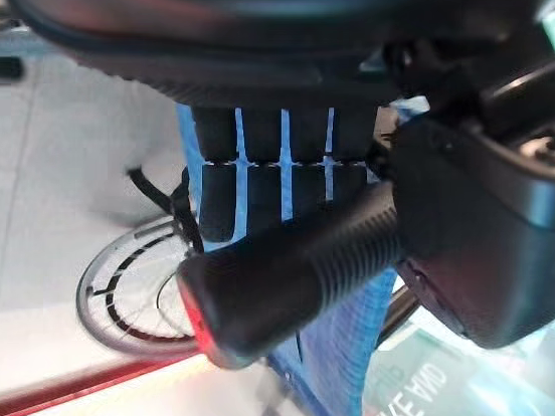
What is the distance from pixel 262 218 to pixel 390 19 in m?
0.093

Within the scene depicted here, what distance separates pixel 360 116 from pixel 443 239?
5.5cm

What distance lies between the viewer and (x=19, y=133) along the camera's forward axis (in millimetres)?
627

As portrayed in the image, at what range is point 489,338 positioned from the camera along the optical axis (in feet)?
0.225

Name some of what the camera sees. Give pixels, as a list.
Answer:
- ribbed black push handle (294, 271)

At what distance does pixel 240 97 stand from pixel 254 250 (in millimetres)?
40

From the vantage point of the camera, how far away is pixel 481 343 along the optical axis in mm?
73

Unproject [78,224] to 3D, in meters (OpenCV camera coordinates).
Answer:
(-0.491, 0.040, 0.772)

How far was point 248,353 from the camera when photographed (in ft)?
0.253

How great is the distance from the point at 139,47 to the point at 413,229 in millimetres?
73

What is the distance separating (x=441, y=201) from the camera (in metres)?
0.064

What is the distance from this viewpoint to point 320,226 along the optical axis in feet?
0.290

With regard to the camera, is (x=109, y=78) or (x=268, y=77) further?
(x=109, y=78)

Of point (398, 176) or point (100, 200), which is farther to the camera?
point (100, 200)

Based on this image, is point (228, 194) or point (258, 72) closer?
point (258, 72)

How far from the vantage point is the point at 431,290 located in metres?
0.084

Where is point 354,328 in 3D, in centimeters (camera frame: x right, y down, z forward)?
(5.3, 8.2, 20.9)

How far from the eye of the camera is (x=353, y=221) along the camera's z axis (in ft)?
0.293
